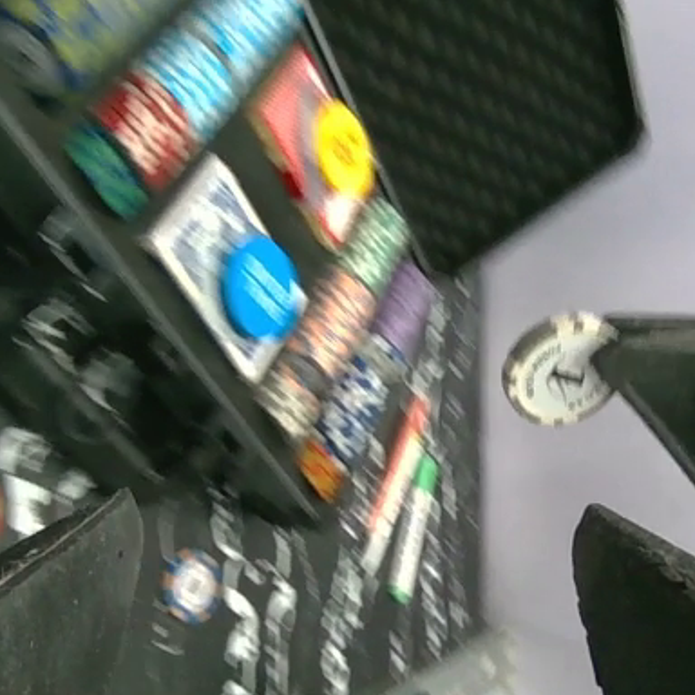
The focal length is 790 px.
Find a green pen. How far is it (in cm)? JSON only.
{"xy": [422, 502], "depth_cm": 68.2}
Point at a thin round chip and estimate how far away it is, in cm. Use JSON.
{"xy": [554, 388], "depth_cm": 25.1}
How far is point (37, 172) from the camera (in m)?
0.303
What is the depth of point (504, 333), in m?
0.844
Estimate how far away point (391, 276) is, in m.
0.529
